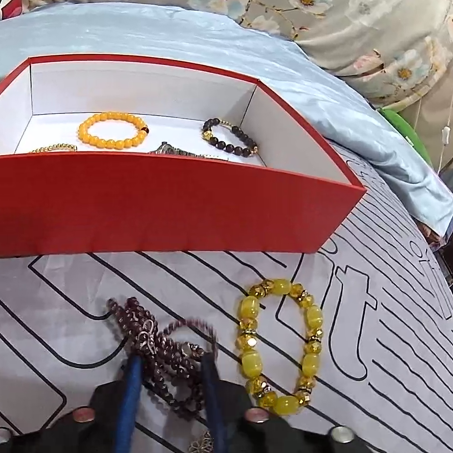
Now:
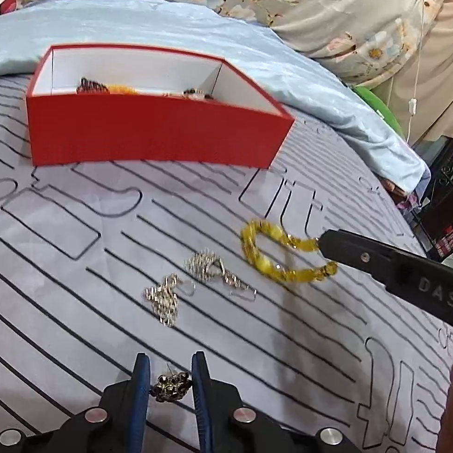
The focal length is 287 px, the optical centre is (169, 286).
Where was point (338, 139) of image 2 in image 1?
[381, 183]
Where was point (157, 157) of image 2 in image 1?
[161, 246]
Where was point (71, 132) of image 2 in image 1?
[19, 216]
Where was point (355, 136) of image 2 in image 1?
[395, 175]
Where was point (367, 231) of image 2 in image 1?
[420, 327]
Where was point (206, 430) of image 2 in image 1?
on the gripper
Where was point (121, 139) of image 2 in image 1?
[101, 223]
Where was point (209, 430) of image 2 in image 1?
on the gripper
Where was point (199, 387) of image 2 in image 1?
on the gripper
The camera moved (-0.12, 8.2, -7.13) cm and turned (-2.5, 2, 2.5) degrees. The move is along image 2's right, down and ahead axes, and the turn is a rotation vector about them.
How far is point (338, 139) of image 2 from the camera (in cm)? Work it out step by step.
Same point in image 1: (381, 183)
Lens distortion: too large to triangulate
Depth by eye ~ 40.3 cm
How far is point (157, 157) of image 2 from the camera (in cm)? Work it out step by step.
Same point in image 1: (161, 246)
Lens distortion: too large to triangulate
Depth by eye ~ 23.0 cm
